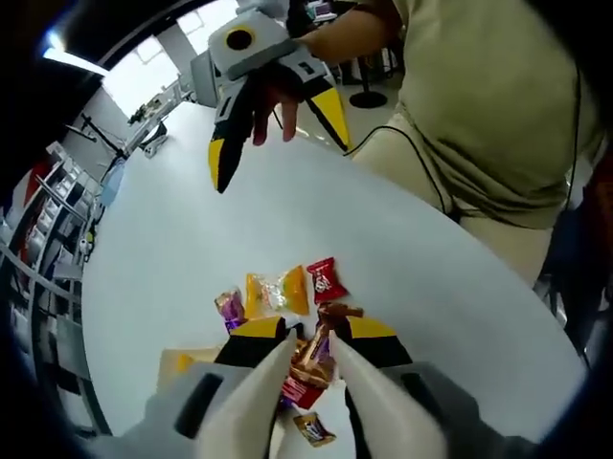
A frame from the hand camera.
**In terms of distance from the camera, by what margin does the white round table located at 192,239 exceed the brown wrapped snack located at 311,362? [cm]**
approximately 14.3 cm

**Is the camera closer to the surface at 408,303 than to the surface at 482,213?**
yes

**The surface at 440,228 is how far from the brown wrapped snack located at 311,362? [cm]**
approximately 19.0 cm

**How much farther than the surface at 420,344 is the surface at 391,273 from the camera? [cm]**
approximately 4.2 cm

**Compare the depth of the surface at 440,228 and the surface at 361,128; which is closer to the camera?**
the surface at 440,228

